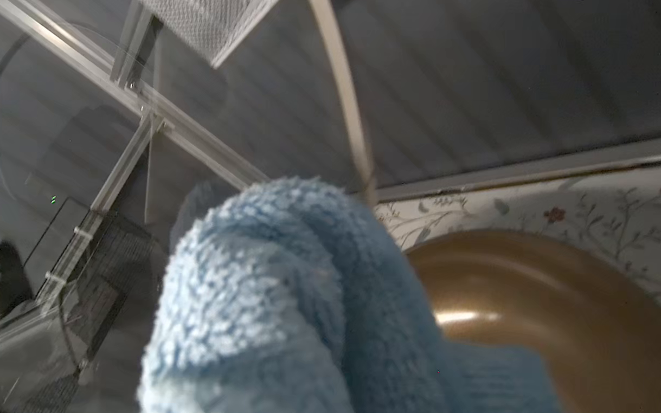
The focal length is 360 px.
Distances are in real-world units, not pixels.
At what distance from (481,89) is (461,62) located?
40mm

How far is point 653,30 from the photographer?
0.352 m

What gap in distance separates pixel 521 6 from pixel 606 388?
28.2 cm

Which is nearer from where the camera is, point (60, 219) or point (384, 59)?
point (384, 59)

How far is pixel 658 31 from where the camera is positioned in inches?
13.84

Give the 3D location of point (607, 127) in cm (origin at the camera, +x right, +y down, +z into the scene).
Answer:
(26.5, -7.1, 44.3)

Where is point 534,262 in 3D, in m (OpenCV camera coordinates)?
(0.160, 0.044, 0.344)

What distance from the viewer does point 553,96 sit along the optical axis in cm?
42.9

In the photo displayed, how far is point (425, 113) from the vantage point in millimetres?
505

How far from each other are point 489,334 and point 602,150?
0.217 meters

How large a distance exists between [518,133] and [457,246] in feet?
0.539

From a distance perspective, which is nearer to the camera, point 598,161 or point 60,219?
point 598,161

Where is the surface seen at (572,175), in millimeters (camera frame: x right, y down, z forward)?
(244, -28, 455)

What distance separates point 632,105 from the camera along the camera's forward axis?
414mm

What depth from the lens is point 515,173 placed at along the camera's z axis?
0.512m

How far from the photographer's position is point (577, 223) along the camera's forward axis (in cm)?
42.1

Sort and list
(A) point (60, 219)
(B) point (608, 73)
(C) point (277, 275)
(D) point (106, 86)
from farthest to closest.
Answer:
(D) point (106, 86)
(A) point (60, 219)
(B) point (608, 73)
(C) point (277, 275)

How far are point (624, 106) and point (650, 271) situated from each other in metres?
0.146

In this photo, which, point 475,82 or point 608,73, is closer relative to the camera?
point 608,73

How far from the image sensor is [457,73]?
43.9 cm

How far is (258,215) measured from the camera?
0.218 feet

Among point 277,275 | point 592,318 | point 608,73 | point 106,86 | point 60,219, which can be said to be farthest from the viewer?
point 106,86

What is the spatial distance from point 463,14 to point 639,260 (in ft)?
0.811
